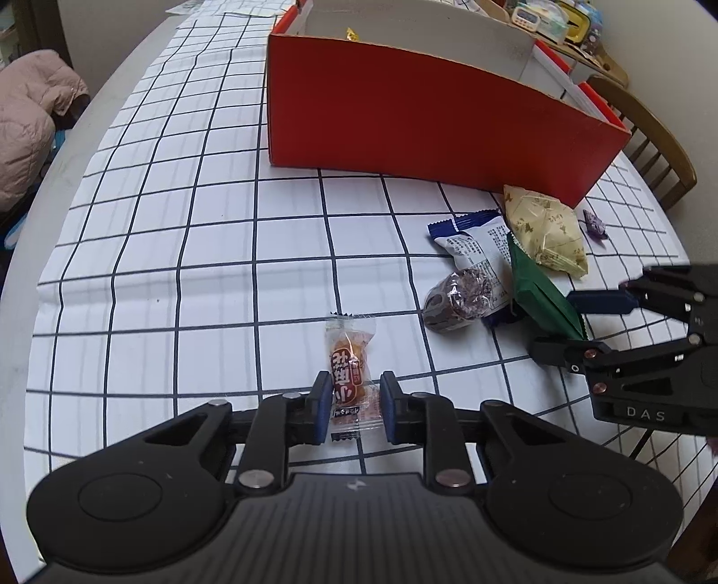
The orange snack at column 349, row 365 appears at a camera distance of 159 millimeters.
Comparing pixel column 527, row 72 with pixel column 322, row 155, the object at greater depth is pixel column 527, row 72.
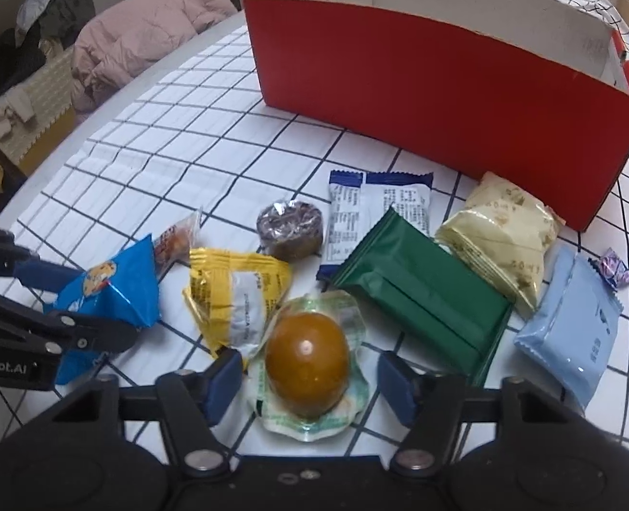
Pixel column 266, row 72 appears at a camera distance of 273 millimeters.
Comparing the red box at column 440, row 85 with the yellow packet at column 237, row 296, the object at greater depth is the red box.
